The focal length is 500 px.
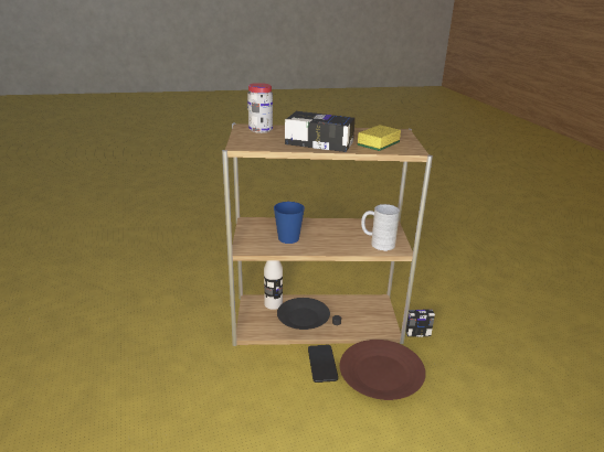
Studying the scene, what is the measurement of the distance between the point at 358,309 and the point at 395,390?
361mm

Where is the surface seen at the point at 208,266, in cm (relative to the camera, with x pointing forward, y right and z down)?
(189.0, -34.8, 15.3)

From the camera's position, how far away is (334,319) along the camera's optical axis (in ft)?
5.100

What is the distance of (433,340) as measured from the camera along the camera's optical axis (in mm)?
1526

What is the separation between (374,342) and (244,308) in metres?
0.440

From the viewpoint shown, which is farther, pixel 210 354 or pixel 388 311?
pixel 388 311

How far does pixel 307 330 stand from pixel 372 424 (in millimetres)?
388

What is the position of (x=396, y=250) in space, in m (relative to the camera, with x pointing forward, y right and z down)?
(1.399, 0.269, 0.072)

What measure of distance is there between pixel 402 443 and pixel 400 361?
0.939ft

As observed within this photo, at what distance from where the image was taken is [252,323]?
1.563 metres

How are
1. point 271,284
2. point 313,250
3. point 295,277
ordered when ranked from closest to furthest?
point 313,250 < point 271,284 < point 295,277

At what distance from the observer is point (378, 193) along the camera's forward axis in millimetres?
2553

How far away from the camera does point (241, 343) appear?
1.495 meters

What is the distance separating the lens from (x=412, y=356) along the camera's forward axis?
4.691 feet

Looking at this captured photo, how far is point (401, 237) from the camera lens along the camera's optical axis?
147.1 centimetres

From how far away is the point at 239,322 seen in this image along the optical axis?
5.142ft
